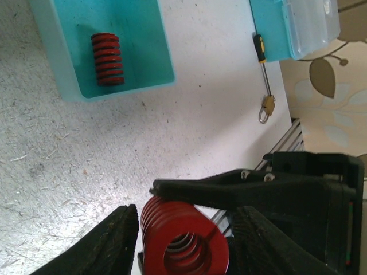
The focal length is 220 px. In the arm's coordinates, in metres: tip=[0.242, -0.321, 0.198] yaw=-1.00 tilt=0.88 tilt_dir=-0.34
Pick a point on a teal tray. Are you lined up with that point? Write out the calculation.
Teal tray: at (54, 57)
Where the gripper would land if lowered vertically: (188, 218)
Offset right in the picture ≈ -0.019 m
Offset up in the picture ≈ 0.115 m
Picture right, in the arm's axes = (cos(yaw), sin(yaw)) = (cos(-1.00), sin(-1.00)) = (0.540, -0.841)
Picture up, in the arm's axes = (-sin(yaw), cos(yaw)) = (0.841, 0.540)
Move = offset right × picture right + offset up × picture up = -0.019 × (0.540, -0.841) + 0.115 × (0.841, 0.540) = (0.086, 0.078) m
New position = tip + move = (0.242, -0.321) + (0.086, 0.078) = (0.328, -0.243) m
Length of the move = √(0.086² + 0.078²) = 0.116 m
Lined up (within 0.02 m)? 0.116 ≥ 0.02, so no
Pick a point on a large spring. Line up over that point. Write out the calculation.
Large spring: at (183, 243)
Where the gripper would land if lowered vertically: (188, 218)
Offset right in the picture ≈ -0.002 m
Offset up in the picture ≈ -0.011 m
Picture right, in the arm's axes = (cos(yaw), sin(yaw)) = (cos(-1.00), sin(-1.00)) = (0.540, -0.841)
Picture up, in the arm's axes = (-sin(yaw), cos(yaw)) = (0.841, 0.540)
Move = offset right × picture right + offset up × picture up = -0.002 × (0.540, -0.841) + (-0.011) × (0.841, 0.540) = (-0.010, -0.004) m
New position = tip + move = (0.242, -0.321) + (-0.010, -0.004) = (0.232, -0.325) m
Length of the move = √((-0.010)² + (-0.004)²) = 0.011 m
Lined up to begin with (within 0.02 m)? 0.011 < 0.02, so yes
